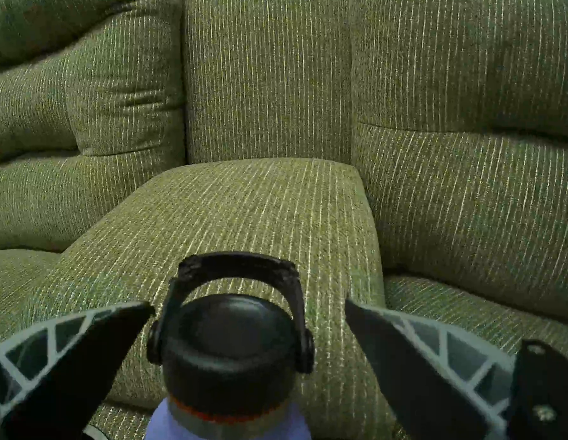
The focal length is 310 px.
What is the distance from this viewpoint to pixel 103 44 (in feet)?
1.425

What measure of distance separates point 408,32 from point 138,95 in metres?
0.398

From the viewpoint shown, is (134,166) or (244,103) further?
(244,103)

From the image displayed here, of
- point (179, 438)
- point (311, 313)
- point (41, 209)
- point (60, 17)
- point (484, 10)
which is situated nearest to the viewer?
point (179, 438)

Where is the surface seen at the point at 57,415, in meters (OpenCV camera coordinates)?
(-0.051, 0.046, 0.057)

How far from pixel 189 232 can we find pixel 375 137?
0.961 ft

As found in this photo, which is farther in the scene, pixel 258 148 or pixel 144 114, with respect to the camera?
pixel 258 148

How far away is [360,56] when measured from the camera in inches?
17.09

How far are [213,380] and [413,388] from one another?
0.053 meters

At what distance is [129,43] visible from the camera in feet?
1.432

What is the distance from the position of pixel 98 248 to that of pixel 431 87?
410 millimetres

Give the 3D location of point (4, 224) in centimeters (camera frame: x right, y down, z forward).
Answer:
(-57.7, 0.9, 52.7)

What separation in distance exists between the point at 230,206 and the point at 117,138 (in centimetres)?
28.7

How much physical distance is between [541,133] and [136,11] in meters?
0.596

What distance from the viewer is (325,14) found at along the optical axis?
478 mm

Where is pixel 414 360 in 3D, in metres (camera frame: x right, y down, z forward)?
(0.034, 0.035, 0.077)

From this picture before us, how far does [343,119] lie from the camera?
0.518 m

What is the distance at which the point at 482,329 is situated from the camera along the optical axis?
34.1cm

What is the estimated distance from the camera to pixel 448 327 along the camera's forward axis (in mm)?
81

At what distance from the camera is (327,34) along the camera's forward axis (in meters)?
0.484

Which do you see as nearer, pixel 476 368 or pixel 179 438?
pixel 476 368

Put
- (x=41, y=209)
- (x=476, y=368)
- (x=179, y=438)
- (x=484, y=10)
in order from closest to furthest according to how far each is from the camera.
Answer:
(x=476, y=368) < (x=179, y=438) < (x=484, y=10) < (x=41, y=209)

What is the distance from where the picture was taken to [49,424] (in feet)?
0.178
